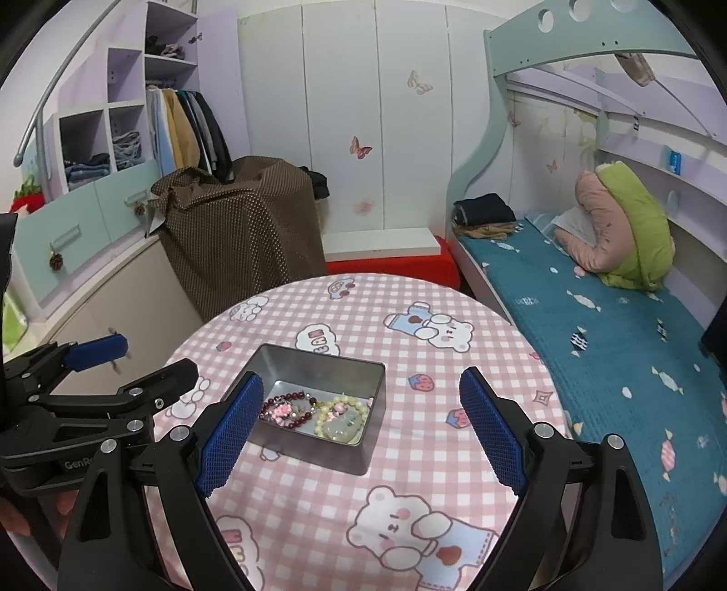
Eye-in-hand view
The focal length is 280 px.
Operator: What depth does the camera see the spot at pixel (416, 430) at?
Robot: About 272 mm
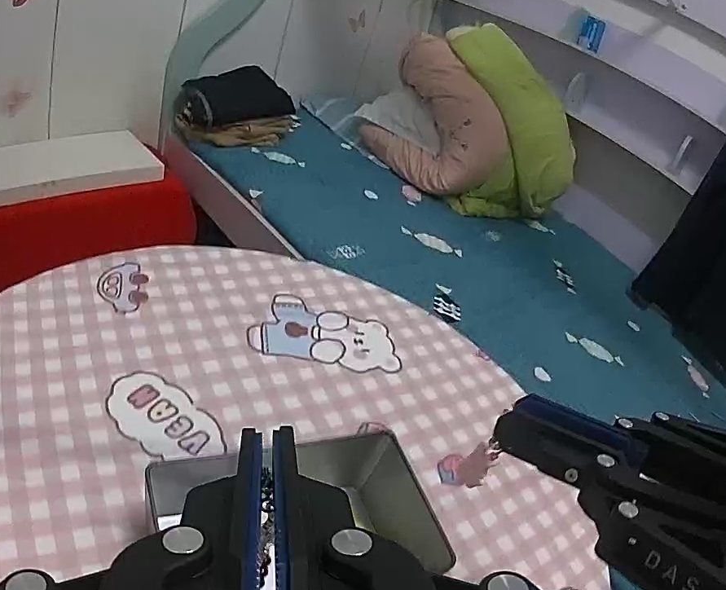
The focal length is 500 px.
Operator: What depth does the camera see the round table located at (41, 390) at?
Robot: About 302 mm
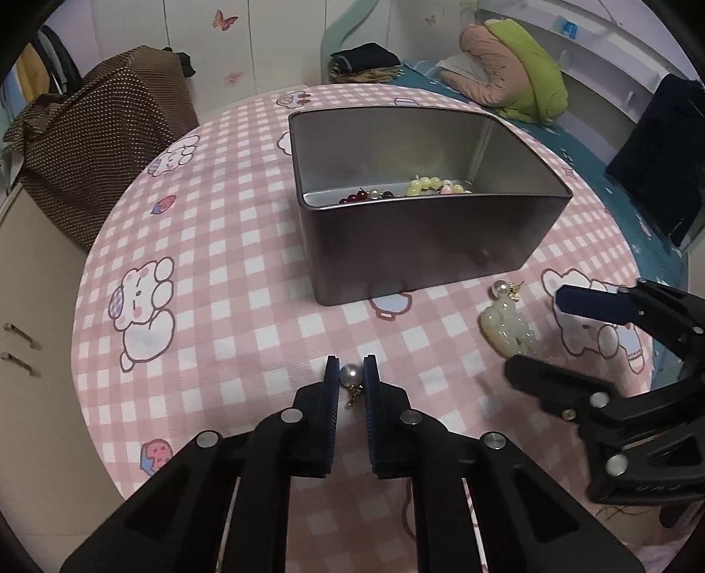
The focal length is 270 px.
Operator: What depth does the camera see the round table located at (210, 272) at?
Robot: About 158 mm
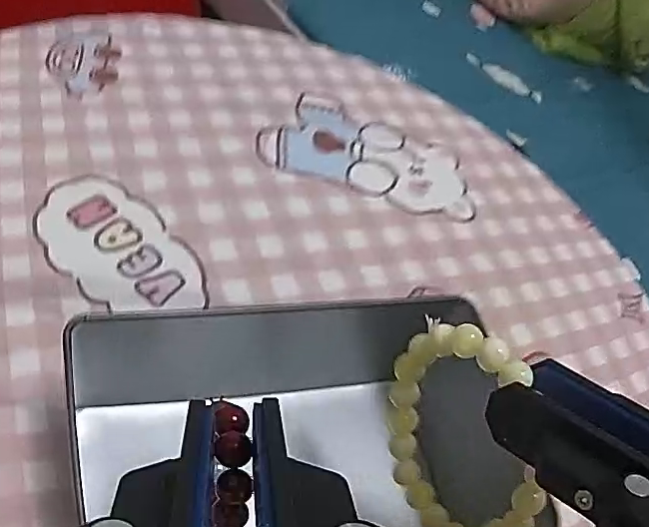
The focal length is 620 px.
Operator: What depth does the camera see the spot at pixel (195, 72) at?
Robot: About 376 mm
